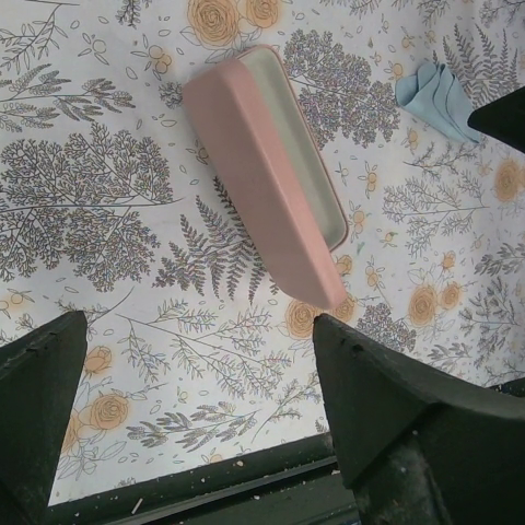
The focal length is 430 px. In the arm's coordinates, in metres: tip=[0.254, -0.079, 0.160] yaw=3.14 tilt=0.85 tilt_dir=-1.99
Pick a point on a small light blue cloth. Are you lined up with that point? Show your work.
Small light blue cloth: pixel (433, 95)
Where the gripper would land if it went straight down: (104, 272)
Gap right in the picture ≈ 0.302 m
Gap up in the picture ≈ 0.152 m
Picture right, in the arm's axes = (cos(yaw), sin(yaw)) = (cos(3.14), sin(3.14)) = (-1.000, 0.002)
Picture up, in the arm's axes = (-sin(yaw), cos(yaw)) = (-0.002, -1.000)
Move = gap right × picture right + gap up × picture up = 0.302 × (-1.000, 0.002) + 0.152 × (-0.002, -1.000) = (-0.302, -0.151) m
New position = tip + move = (0.254, -0.079) + (-0.302, -0.151) = (-0.048, -0.230) m
Length of the move = √((-0.302)² + (-0.151)²) = 0.338 m
Lined up (within 0.02 m)? 0.338 ≥ 0.02, so no
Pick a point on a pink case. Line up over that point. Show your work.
Pink case: pixel (229, 112)
Where the gripper would land if it went straight down: (104, 272)
Gap right in the picture ≈ 0.053 m
Gap up in the picture ≈ 0.093 m
Picture right, in the arm's axes = (cos(yaw), sin(yaw)) = (cos(3.14), sin(3.14)) = (-1.000, 0.002)
Picture up, in the arm's axes = (-sin(yaw), cos(yaw)) = (-0.002, -1.000)
Move = gap right × picture right + gap up × picture up = 0.053 × (-1.000, 0.002) + 0.093 × (-0.002, -1.000) = (-0.053, -0.093) m
New position = tip + move = (0.254, -0.079) + (-0.053, -0.093) = (0.201, -0.172) m
Length of the move = √((-0.053)² + (-0.093)²) = 0.107 m
Already lined up (within 0.02 m)? 0.107 ≥ 0.02, so no
